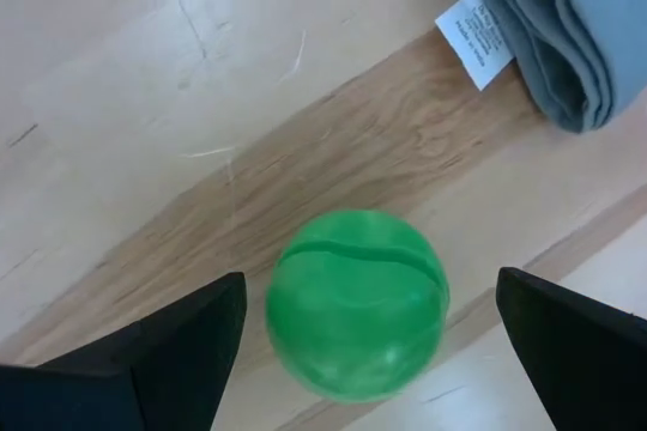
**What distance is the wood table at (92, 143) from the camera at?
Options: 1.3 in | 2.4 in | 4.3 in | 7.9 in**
4.3 in

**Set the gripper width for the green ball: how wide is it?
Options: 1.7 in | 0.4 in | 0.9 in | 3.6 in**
1.7 in

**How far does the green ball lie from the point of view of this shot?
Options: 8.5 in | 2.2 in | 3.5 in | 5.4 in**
3.5 in

